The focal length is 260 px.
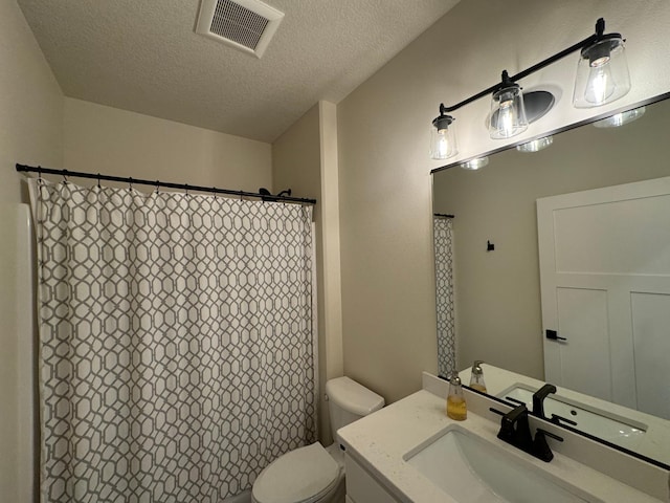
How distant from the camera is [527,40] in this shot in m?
0.91

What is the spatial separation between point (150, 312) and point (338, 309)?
108 cm

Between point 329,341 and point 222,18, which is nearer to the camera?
point 222,18

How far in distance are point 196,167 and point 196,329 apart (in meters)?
1.32

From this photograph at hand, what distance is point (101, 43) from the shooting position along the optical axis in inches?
50.0

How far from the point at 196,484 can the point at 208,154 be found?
218 centimetres

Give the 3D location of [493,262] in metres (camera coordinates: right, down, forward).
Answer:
(0.64, 0.04, 1.05)

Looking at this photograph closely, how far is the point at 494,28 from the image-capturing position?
99 centimetres

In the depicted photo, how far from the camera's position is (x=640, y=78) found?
0.70 metres

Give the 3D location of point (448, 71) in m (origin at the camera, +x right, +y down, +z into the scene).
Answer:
(0.50, -0.79, 1.15)

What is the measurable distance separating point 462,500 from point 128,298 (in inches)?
63.1

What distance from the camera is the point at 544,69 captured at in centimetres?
86

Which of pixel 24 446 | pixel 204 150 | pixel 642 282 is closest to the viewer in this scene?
pixel 642 282

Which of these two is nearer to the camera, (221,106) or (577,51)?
(577,51)

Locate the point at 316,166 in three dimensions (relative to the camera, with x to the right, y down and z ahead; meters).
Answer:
(-0.13, -0.59, 1.80)

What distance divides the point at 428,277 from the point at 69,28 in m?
2.00

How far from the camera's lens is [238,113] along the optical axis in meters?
1.90

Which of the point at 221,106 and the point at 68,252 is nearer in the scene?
the point at 68,252

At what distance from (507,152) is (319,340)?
4.90 ft

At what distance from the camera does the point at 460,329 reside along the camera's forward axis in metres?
1.15

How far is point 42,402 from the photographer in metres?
1.09

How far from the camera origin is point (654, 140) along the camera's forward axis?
0.68 meters

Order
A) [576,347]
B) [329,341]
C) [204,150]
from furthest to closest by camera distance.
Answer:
[204,150], [329,341], [576,347]
